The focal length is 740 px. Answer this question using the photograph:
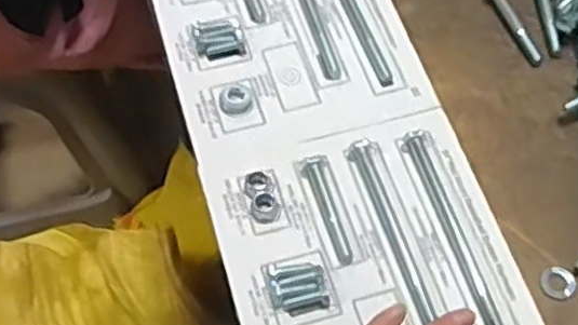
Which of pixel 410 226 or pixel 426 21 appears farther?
pixel 426 21

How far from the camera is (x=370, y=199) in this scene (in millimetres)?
525

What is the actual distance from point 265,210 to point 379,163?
0.299 feet

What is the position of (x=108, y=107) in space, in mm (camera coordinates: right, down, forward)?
(-278, -83, 1176)

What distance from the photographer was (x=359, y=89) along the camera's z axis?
22.87 inches

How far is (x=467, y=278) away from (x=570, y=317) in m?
0.073

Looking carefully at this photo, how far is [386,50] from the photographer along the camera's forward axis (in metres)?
0.600

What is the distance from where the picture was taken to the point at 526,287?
0.485 meters

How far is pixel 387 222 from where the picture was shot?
51.6 cm

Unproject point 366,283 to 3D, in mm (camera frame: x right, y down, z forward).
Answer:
(52, 81, 490)

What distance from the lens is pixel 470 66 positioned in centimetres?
59.4

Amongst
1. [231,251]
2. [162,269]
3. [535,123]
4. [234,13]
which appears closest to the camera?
[231,251]

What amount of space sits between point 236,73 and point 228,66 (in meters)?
0.010

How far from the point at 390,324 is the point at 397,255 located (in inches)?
2.99

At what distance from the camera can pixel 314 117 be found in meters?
0.568

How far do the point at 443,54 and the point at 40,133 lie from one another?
1161 mm

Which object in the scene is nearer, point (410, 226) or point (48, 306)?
point (410, 226)

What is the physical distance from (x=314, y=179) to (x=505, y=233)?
140mm

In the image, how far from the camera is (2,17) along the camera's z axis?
88.2 centimetres

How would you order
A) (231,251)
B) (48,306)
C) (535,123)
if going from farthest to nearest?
(48,306)
(535,123)
(231,251)

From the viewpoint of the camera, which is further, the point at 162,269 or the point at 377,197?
the point at 162,269

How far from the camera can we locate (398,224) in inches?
20.30

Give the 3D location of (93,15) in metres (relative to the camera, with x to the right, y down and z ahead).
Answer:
(-0.239, -0.178, 0.946)
